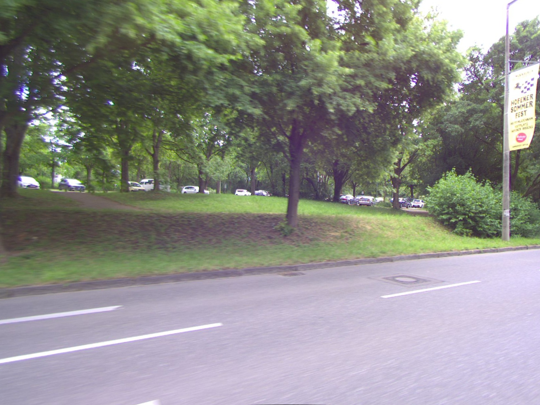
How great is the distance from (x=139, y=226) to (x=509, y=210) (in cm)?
1841

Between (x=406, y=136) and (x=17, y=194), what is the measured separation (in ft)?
57.3

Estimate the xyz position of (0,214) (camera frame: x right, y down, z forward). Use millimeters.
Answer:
(-6469, 289, 8453)

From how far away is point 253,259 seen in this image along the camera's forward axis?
27.9ft

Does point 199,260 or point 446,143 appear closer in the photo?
point 199,260

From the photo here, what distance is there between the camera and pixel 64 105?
37.9ft

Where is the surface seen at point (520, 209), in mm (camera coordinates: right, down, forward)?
(13639, 351, 17262)

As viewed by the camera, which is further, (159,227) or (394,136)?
(394,136)

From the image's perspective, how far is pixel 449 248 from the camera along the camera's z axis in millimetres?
11751

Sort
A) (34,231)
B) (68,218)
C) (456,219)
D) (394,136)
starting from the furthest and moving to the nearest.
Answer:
(456,219) > (394,136) > (68,218) > (34,231)

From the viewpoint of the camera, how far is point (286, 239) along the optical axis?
1165 centimetres

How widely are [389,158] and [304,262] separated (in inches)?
286

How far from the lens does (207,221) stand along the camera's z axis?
489 inches

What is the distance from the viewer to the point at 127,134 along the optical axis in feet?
37.0

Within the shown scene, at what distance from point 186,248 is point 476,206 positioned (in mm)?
14948

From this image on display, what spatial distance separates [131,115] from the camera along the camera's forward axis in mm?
12377

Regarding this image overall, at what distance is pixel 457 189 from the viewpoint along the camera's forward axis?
55.0 ft

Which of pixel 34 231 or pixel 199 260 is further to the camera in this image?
pixel 34 231

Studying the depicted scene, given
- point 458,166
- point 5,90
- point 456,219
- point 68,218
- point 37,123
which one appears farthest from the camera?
point 458,166

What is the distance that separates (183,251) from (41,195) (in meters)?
12.1

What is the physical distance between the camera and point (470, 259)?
10035 mm

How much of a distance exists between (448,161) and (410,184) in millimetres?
50732

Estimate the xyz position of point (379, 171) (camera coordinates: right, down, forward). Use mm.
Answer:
(5265, -1405, 15570)
